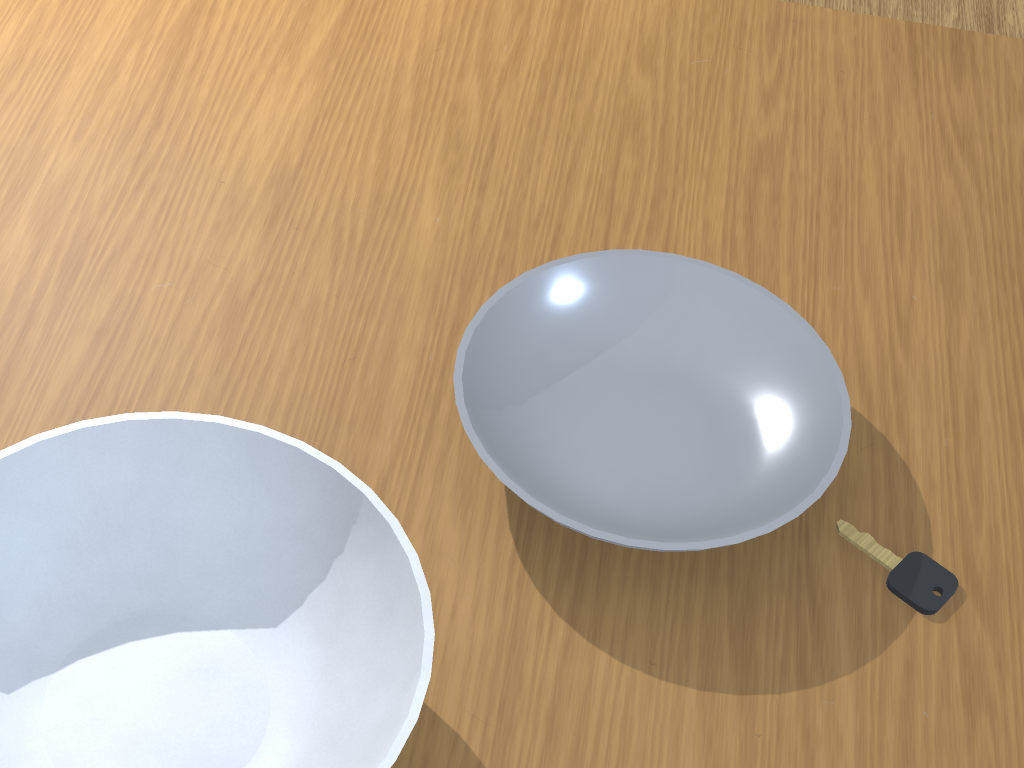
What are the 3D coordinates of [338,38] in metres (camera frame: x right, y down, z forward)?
(-0.078, -0.156, 0.757)

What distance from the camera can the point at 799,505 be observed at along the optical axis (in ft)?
1.842

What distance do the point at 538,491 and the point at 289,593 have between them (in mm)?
93

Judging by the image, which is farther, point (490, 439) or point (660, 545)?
point (490, 439)

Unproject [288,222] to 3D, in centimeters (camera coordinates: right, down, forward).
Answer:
(-9.0, -6.5, 67.4)

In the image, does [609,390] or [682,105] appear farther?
[682,105]

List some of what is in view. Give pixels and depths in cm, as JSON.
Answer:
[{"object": "key", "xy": [907, 572], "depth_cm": 58.0}]

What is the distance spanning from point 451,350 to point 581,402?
5.5 centimetres

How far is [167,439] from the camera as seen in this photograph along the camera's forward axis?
1.780 ft

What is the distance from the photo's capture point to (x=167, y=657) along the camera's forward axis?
0.530 metres

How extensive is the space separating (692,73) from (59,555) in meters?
0.375

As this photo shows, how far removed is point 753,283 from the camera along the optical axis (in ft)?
2.072

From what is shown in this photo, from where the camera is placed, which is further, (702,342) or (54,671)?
(702,342)

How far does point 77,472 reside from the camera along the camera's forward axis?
21.19 inches

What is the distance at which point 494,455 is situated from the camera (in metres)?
0.574

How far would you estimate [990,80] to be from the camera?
0.779m

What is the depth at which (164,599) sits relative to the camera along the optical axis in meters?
0.544

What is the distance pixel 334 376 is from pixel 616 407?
0.105 metres
